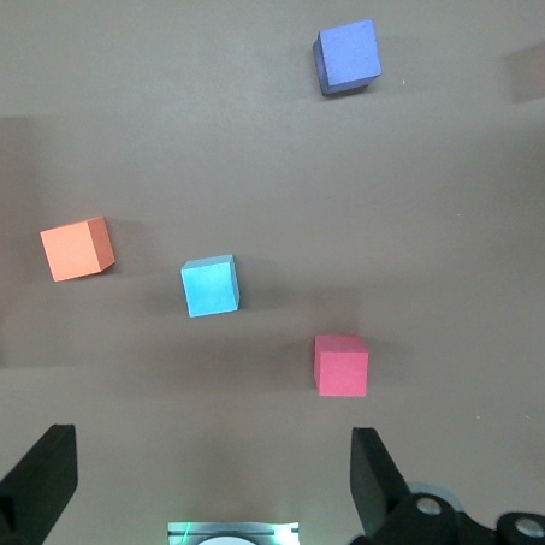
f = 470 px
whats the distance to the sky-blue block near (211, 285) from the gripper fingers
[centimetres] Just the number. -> 39
